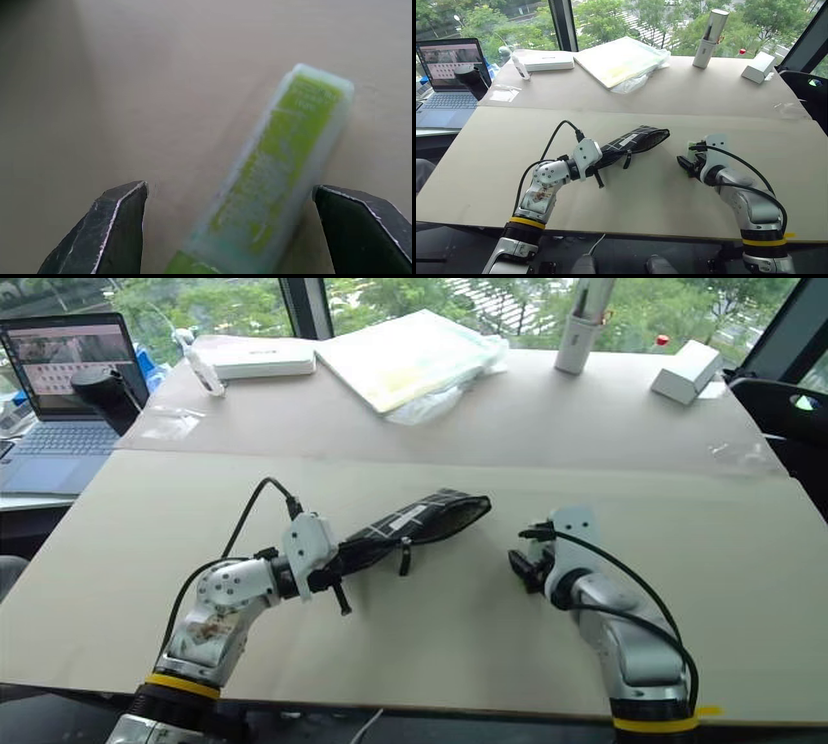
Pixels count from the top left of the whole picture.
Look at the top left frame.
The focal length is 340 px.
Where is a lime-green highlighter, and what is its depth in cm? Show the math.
Position in the image: (266, 190)
Opposite edges: (221, 192), (291, 236)
Size in pixels = sqrt((291 - 221)^2 + (236 - 192)^2) = 83 px
Actual size: about 2.4 cm
Depth = focal length * actual size / size in pixels = 340 * 2.4 / 83 = 9.8 cm
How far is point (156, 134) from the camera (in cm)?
12.8
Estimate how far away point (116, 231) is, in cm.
7.1
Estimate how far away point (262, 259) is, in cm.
9.1
